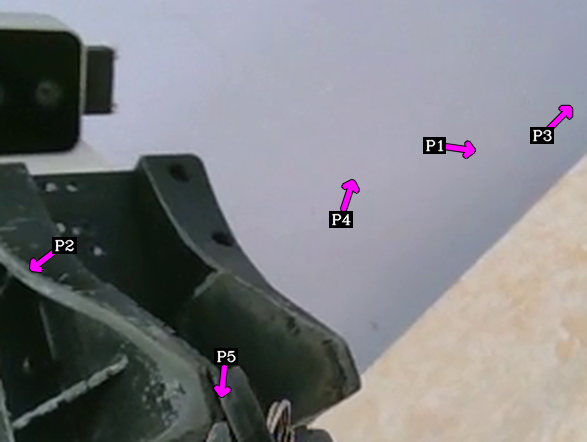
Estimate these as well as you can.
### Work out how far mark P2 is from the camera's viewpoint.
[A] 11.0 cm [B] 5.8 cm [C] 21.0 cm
C

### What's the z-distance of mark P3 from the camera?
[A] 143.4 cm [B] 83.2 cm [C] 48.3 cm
B

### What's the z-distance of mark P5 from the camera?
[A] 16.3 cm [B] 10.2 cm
A

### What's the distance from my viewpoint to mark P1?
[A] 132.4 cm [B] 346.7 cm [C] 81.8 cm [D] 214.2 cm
C

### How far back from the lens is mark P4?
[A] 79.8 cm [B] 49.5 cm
A

